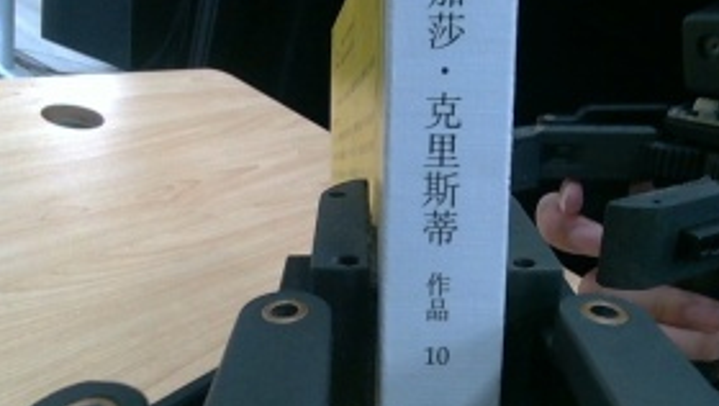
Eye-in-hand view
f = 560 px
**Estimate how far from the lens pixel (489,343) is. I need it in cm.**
7.3cm

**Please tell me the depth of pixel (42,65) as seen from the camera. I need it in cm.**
197.9cm

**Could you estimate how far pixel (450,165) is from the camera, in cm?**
7.1cm

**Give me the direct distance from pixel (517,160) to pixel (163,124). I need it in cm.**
41.1cm

